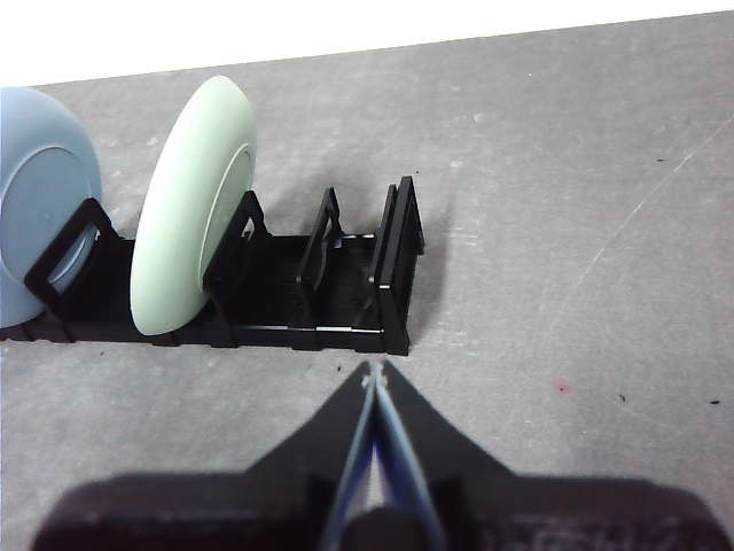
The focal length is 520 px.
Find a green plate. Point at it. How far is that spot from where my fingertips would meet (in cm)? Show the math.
Where the fingertips would meet: pixel (375, 373), depth ≈ 13.4 cm
Green plate: pixel (193, 201), depth ≈ 31.1 cm
Ahead = object depth - fingertip depth = 31.1 - 13.4 = 17.7 cm
Right of the fingertips ≈ -11.0 cm
Down from the fingertips ≈ -6.9 cm
Total distance = √(ahead² + right² + down²) = √(17.7² + (-11.0)² + (-6.9)²) = 22.0 cm
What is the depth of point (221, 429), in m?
0.374
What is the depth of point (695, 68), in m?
0.553
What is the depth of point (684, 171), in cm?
45.5
